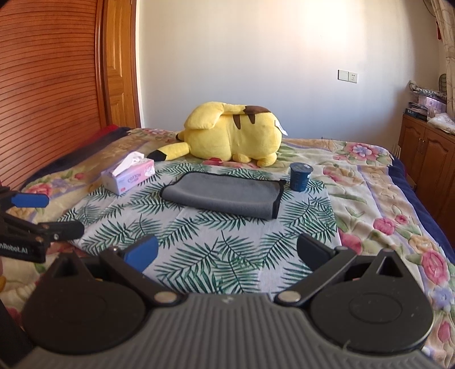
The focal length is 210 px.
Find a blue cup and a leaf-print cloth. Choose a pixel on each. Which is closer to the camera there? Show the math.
Blue cup: pixel (301, 171), depth ≈ 54.5 cm
Leaf-print cloth: pixel (209, 251), depth ≈ 37.7 cm
Comparison: 37.7 < 54.5
Closer to the camera: leaf-print cloth
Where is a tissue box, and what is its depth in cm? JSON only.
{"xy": [141, 171], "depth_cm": 59.6}
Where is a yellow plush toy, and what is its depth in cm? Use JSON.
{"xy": [241, 133], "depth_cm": 76.0}
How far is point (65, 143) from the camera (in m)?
0.74
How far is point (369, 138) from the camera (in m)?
1.49
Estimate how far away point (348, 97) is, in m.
1.40
